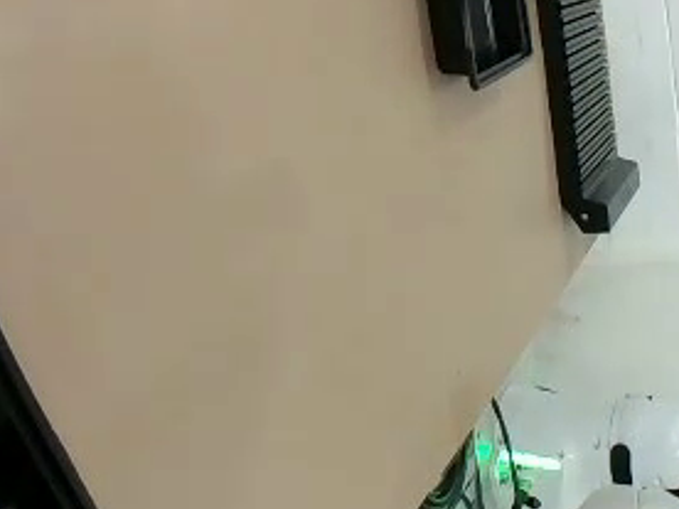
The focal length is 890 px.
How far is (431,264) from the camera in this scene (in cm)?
57.5

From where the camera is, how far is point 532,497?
1037mm

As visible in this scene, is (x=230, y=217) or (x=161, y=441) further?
(x=230, y=217)

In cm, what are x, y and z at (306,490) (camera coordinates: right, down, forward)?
(-1.8, 11.8, 43.6)

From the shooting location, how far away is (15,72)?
0.928 feet

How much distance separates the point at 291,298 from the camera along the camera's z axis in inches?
16.86

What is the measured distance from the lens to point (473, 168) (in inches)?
25.29

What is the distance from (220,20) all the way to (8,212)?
0.476ft

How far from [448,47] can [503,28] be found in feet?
0.381

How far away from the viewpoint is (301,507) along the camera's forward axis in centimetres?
43.0

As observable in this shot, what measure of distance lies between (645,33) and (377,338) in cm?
165.8

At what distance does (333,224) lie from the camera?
464mm

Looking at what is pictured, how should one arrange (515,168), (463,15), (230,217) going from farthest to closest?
(515,168)
(463,15)
(230,217)

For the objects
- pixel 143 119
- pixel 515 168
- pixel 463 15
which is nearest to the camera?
pixel 143 119

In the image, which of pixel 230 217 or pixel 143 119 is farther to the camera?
pixel 230 217

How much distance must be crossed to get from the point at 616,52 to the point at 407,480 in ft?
5.451

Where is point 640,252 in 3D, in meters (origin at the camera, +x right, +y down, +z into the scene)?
(0.725, -0.009, 2.063)

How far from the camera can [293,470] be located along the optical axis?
42.5 centimetres

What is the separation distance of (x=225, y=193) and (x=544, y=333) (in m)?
1.889

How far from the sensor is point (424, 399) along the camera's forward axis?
0.562 m

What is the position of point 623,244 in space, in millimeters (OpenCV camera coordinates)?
(686, -26, 2080)

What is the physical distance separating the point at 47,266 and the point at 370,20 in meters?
0.276
